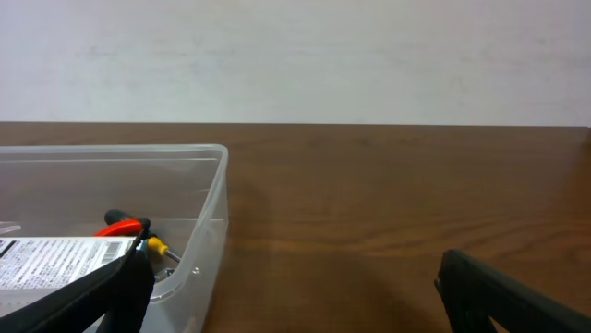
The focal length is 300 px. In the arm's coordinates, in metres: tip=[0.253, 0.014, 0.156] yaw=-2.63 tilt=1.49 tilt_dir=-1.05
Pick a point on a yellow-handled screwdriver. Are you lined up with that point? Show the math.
Yellow-handled screwdriver: at (159, 248)
Spot straight below the gripper: below the image
Error right in the image ≈ -0.146 m
Error up in the image ≈ 0.162 m
Image right, in the arm's axes = (cos(yaw), sin(yaw)) = (cos(-2.63), sin(-2.63)) = (-0.872, -0.490)
Image up, in the arm's axes = (-sin(yaw), cos(yaw)) = (0.490, -0.872)
Move = error right × image right + error up × image up = -0.146 × (-0.872, -0.490) + 0.162 × (0.490, -0.872) = (0.207, -0.070) m
Goal = tip + move = (0.253, 0.014) + (0.207, -0.070) = (0.460, -0.056) m
Length of the move = √(0.207² + (-0.070)²) = 0.219 m
Lined up (within 0.02 m)? 0.219 ≥ 0.02, so no
